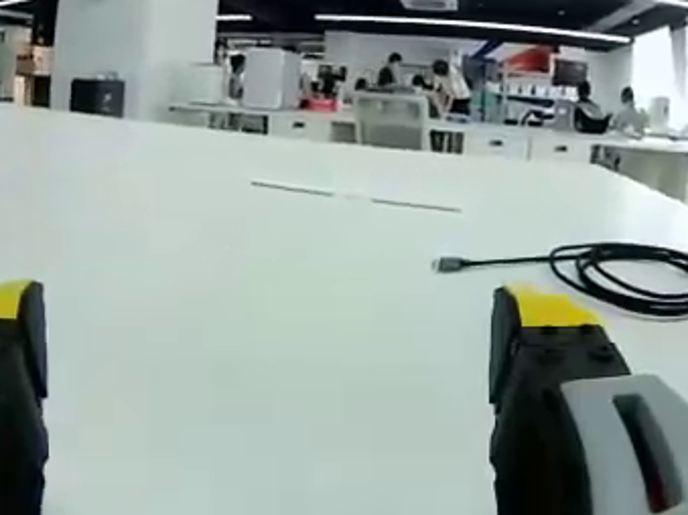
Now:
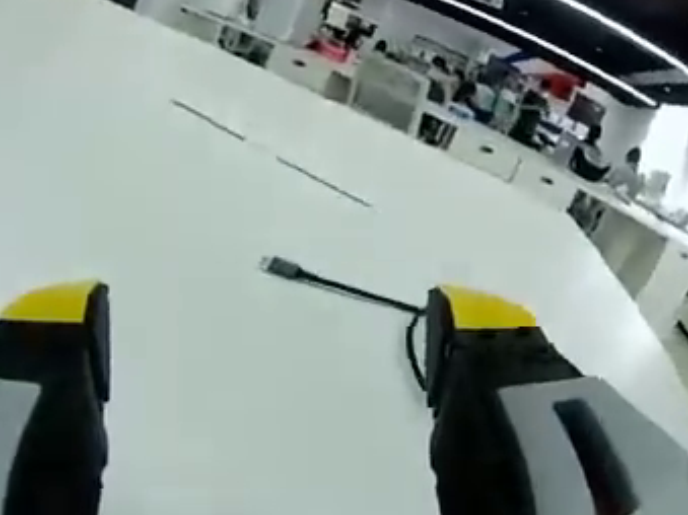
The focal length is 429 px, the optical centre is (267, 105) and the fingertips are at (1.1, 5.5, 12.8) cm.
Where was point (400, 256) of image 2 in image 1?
[511, 233]
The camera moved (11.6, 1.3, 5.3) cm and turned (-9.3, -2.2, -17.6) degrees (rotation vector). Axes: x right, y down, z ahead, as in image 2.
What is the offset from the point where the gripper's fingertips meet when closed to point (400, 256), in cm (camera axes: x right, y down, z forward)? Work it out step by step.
In image 1: (511, 233)
Lens distortion: too large to triangulate
Depth ≈ 35.8 cm
Right of the camera ≈ 12.0 cm
Down from the camera ≈ 13.7 cm
From the fingertips = (right, down, depth) − fingertips = (12.0, 13.7, 35.8) − (1.1, 5.5, 12.8) = (10.9, 8.2, 23.0) cm
Is that point where the fingertips would close? no
